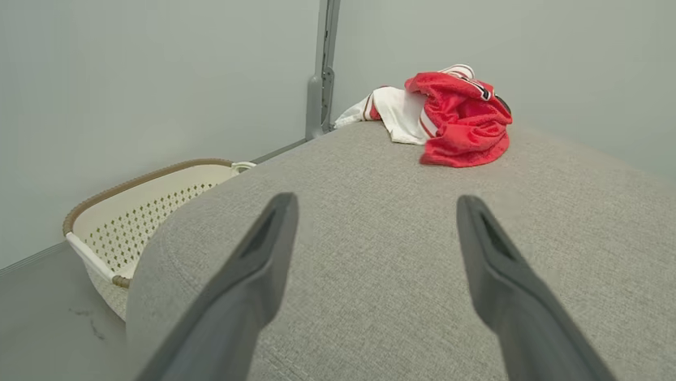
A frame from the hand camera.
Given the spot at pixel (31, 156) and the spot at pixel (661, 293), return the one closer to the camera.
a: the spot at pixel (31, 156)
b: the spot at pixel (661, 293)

b

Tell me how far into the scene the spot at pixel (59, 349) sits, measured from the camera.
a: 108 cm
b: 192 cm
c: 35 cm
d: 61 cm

d

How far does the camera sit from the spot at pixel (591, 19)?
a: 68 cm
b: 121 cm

a

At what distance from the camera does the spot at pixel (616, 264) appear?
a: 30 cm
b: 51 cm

a

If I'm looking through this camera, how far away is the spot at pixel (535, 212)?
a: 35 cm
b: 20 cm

a

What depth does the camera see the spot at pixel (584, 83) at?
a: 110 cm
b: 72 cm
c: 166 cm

b

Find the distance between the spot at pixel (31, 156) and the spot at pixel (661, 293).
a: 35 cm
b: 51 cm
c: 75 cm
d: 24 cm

c

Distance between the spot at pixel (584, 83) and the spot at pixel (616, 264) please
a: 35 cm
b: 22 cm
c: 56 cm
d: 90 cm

c

